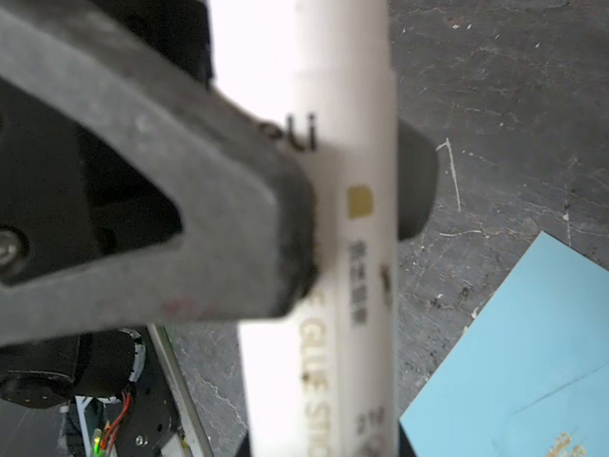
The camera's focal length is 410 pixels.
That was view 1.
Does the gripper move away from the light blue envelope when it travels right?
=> No.
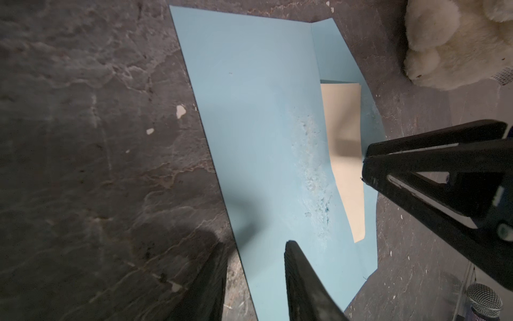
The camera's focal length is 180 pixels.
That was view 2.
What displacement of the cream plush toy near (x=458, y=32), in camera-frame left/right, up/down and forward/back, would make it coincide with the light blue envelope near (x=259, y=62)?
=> 25.2 cm left; 8.5 cm down; 10.7 cm back.
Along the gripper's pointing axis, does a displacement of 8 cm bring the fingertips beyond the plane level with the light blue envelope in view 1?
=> No.
